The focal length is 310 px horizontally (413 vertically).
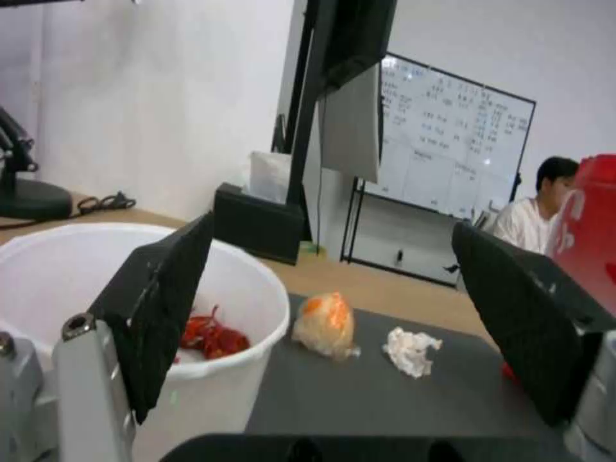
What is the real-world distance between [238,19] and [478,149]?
9.716 feet

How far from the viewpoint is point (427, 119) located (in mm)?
2959

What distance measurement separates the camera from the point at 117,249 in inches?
12.91

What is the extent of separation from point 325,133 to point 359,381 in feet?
5.84

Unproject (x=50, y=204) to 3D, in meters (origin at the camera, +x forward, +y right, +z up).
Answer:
(0.564, -0.469, 0.039)

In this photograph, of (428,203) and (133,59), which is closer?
(133,59)

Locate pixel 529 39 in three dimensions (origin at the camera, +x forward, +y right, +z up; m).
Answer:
(2.894, 2.083, 1.360)

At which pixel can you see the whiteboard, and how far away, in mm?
[449,144], 3019 mm

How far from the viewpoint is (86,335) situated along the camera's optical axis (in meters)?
0.07

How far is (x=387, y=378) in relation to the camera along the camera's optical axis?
0.41 m

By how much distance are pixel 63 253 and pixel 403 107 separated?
118.77 inches

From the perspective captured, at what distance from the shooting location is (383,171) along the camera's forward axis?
301.4 centimetres

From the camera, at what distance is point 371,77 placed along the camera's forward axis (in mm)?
1651

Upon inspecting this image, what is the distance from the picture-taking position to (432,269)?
11.245 ft

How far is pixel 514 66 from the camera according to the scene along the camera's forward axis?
9.594ft

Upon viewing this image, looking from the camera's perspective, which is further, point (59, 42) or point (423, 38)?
point (423, 38)
